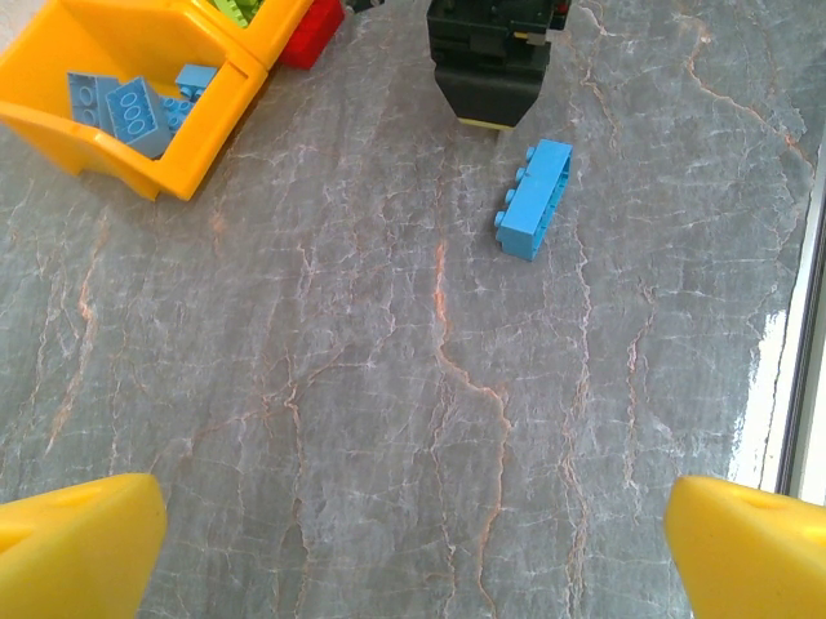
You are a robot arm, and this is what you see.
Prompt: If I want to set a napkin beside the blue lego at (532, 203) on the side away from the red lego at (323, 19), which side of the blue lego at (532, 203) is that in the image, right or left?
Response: right

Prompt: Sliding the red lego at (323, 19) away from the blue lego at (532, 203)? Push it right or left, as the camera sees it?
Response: left

